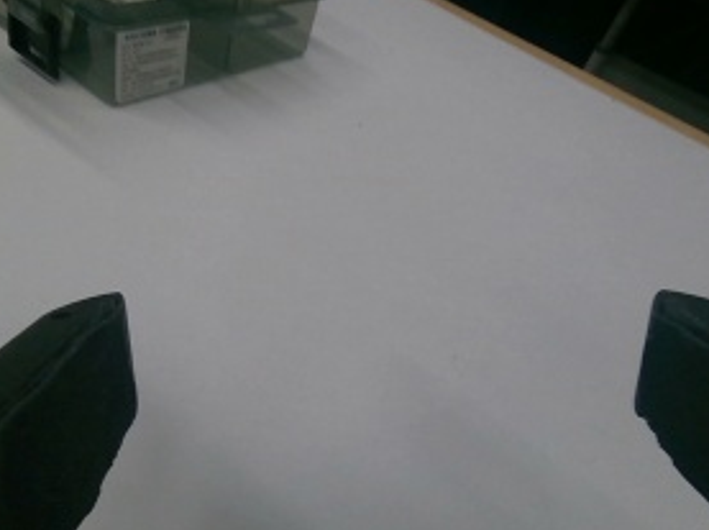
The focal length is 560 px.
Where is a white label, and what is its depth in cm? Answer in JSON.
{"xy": [152, 47], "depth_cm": 21.9}
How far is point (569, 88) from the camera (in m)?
0.387
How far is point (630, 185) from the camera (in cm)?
30.6
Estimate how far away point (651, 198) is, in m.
0.301
